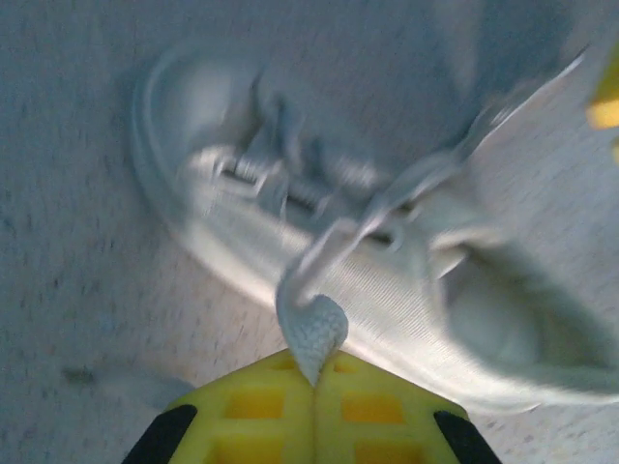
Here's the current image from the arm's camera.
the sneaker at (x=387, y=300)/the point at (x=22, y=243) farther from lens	The point at (x=22, y=243).
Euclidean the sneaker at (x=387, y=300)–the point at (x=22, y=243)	7.2 inches.
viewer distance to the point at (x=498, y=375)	5.5 inches.
